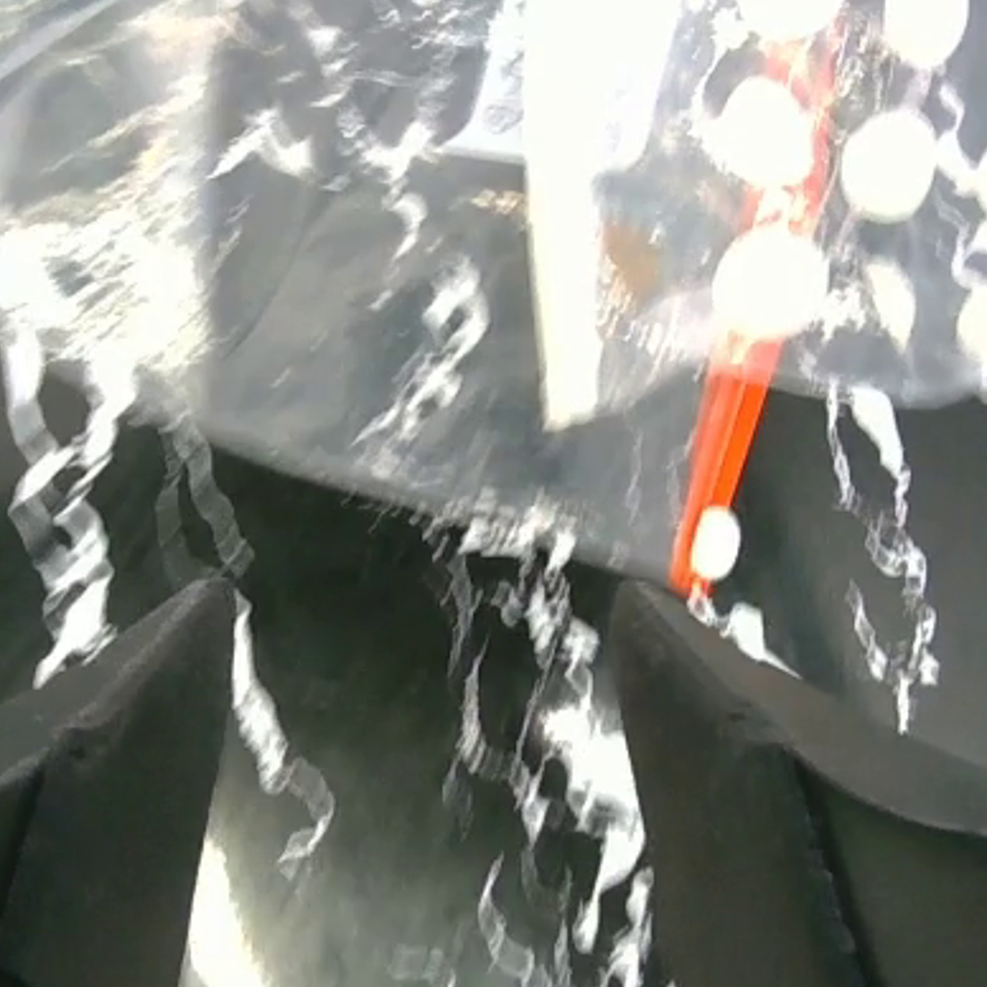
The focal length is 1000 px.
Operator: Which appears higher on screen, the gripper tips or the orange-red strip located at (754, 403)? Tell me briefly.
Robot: The orange-red strip located at (754, 403) is higher in the shot.
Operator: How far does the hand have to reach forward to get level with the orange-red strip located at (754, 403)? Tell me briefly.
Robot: Around 11.6 centimeters forward.
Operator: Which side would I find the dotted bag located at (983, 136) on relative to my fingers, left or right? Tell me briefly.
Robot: The dotted bag located at (983, 136)? right.
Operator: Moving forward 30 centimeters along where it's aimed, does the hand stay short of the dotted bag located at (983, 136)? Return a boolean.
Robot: false
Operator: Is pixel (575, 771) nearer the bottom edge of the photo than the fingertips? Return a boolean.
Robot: True.
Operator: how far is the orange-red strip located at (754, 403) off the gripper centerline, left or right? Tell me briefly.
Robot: For the orange-red strip located at (754, 403): 9.3 centimeters right.
